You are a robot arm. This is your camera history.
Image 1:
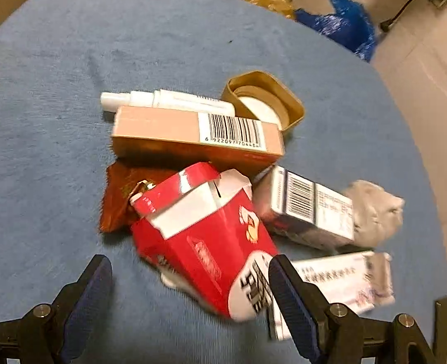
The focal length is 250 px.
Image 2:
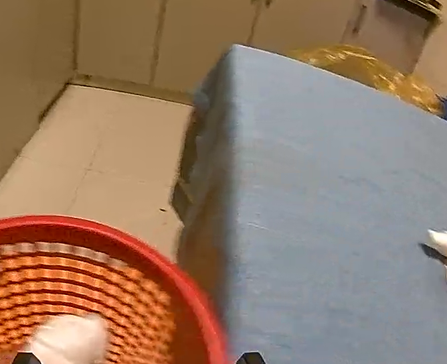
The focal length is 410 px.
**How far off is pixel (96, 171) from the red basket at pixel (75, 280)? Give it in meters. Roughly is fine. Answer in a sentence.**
The distance from the red basket at pixel (75, 280) to pixel (96, 171) is 1.16 meters.

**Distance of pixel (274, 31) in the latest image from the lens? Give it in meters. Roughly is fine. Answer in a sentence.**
By my estimate, pixel (274, 31) in the latest image is 1.59 meters from the camera.

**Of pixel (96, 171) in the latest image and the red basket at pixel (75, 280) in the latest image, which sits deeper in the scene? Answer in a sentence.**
Of the two, pixel (96, 171) in the latest image and the red basket at pixel (75, 280) in the latest image, the farther is pixel (96, 171) in the latest image.

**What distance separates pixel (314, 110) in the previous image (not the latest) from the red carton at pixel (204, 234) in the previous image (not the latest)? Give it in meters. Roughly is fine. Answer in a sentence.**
Pixel (314, 110) in the previous image (not the latest) and the red carton at pixel (204, 234) in the previous image (not the latest) sit about 0.22 meters from each other.

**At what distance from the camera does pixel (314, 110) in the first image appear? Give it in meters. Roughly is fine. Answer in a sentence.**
Seen from the camera, pixel (314, 110) in the first image lies at a depth of 0.28 meters.

